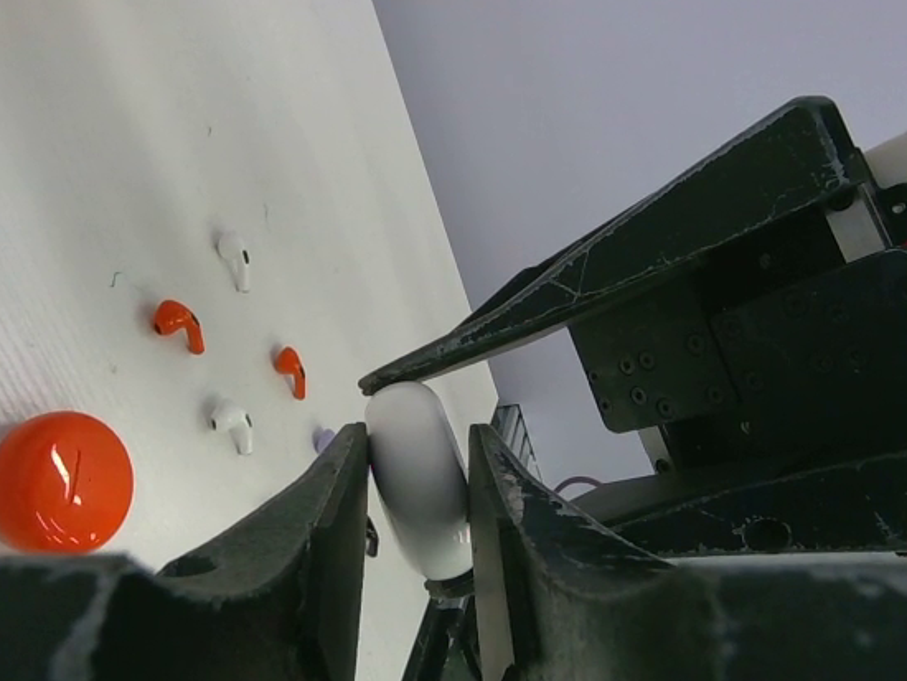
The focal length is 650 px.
If someone wants the gripper to back off from the white earbud at pixel (231, 251), which way, right or left, should they move it in the camera's view? right
Would you need to subtract from the red earbud at pixel (173, 317)'s x-coordinate to reach the centre's x? no
